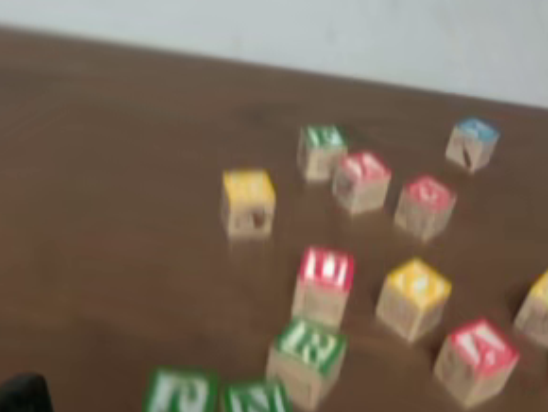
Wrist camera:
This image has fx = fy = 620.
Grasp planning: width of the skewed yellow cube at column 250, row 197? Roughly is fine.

3 cm.

